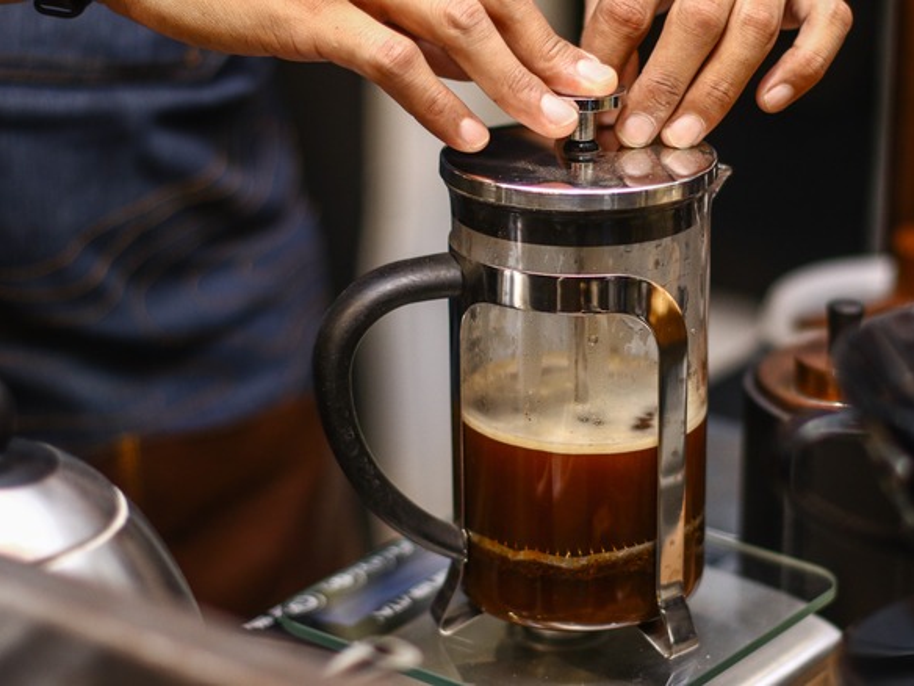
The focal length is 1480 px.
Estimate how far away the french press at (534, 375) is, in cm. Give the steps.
Edge pixels: (576, 98), (576, 634)
Actual size ≈ 26.7 cm
Size in pixels = 634 - 98 = 536 px
Depth = focal length · actual size / size in pixels = 1480 · 26.7 / 536 = 73.7 cm
